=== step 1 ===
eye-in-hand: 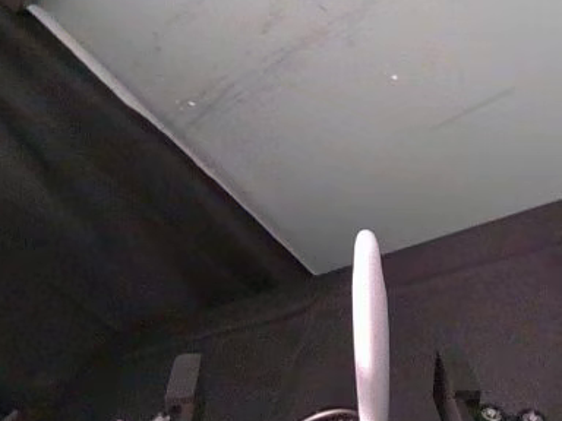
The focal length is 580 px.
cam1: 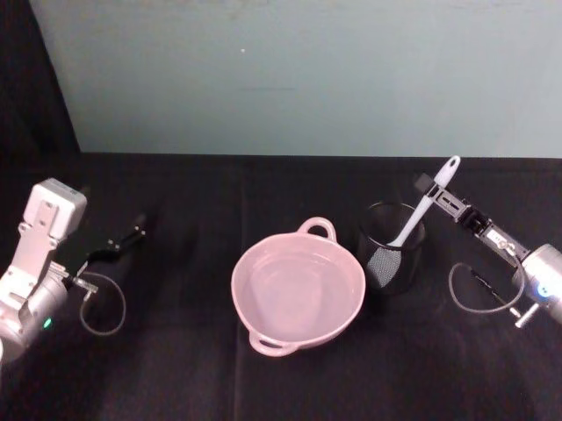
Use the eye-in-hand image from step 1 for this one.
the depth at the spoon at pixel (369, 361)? 17.6 centimeters
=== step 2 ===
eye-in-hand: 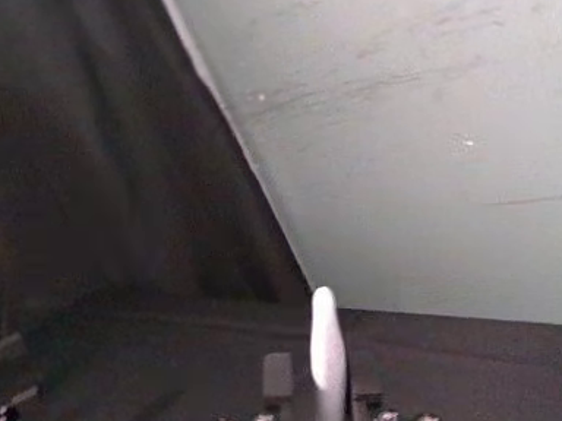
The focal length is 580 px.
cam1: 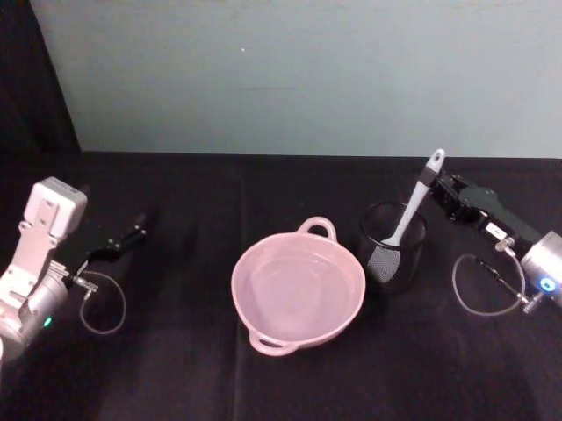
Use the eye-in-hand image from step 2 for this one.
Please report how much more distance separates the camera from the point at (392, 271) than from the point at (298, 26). 13.7 centimeters
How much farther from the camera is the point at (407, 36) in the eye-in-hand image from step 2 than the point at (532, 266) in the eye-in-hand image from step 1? 34.3 centimeters
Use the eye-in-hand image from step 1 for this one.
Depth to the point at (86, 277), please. 98.1 centimeters
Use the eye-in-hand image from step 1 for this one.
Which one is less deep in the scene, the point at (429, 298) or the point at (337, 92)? The point at (429, 298)
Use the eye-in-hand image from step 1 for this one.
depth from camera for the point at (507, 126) 72.0 centimeters
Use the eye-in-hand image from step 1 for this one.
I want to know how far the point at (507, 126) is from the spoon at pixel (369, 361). 62.1 centimeters
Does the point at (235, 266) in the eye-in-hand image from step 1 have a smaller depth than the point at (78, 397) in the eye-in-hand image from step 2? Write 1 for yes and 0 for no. 0
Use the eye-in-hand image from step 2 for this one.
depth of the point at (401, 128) 79.4 centimeters
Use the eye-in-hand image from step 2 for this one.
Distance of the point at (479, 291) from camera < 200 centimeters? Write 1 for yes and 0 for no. 1
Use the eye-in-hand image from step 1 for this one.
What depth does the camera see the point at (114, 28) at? 88.5 centimeters
